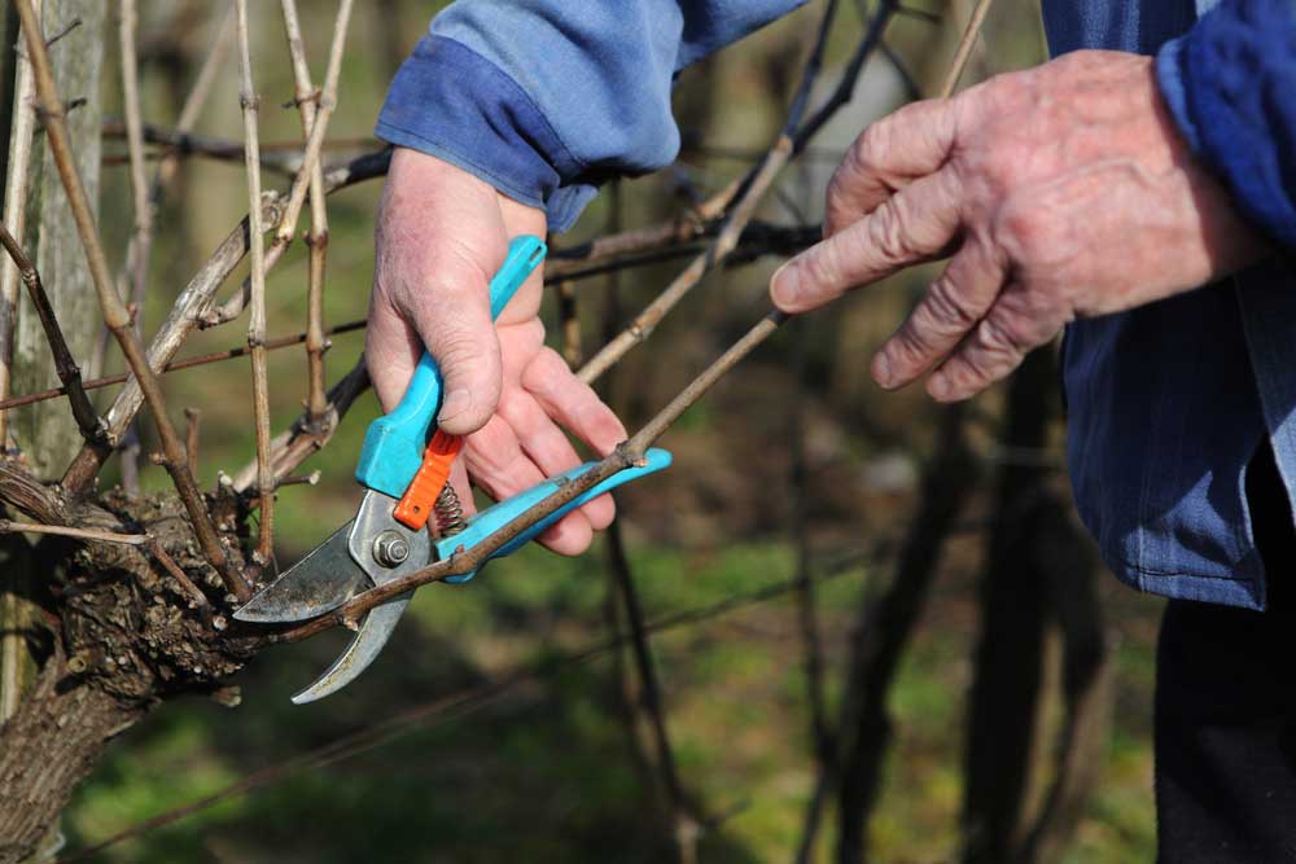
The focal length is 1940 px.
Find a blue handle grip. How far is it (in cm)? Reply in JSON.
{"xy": [425, 390], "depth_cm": 75.8}
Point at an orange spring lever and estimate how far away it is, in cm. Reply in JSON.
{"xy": [428, 481], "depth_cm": 77.1}
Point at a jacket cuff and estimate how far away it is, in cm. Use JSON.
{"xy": [481, 127], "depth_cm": 76.2}
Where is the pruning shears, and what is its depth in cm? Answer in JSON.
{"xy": [414, 512], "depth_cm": 76.8}
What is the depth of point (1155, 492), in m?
0.721
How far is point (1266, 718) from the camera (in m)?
0.761
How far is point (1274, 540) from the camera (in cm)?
72.6
